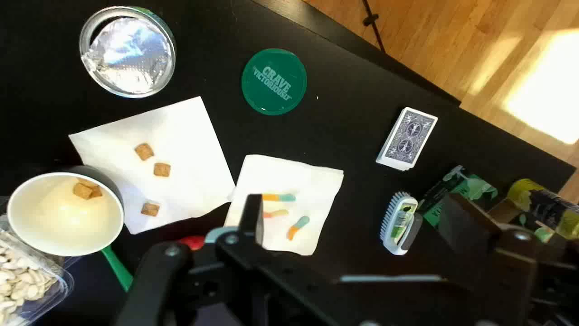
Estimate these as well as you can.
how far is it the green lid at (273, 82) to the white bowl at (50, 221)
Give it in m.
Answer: 0.327
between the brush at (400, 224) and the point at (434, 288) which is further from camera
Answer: brush at (400, 224)
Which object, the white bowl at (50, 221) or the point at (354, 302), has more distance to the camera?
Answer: white bowl at (50, 221)
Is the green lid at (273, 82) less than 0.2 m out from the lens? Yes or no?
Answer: no
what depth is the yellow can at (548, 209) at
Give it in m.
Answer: 0.545
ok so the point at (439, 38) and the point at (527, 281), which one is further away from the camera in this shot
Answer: point at (439, 38)
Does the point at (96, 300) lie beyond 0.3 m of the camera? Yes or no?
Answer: yes
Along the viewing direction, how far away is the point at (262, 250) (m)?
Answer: 0.106
